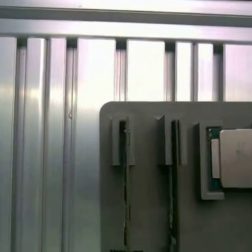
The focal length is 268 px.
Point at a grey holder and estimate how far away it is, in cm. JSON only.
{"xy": [236, 244], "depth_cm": 20.4}
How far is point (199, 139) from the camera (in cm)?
19.6
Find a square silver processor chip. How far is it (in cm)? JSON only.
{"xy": [244, 158], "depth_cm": 19.3}
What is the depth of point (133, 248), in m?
0.200
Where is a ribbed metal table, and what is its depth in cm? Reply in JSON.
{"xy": [0, 198], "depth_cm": 20.7}
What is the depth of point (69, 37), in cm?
21.4
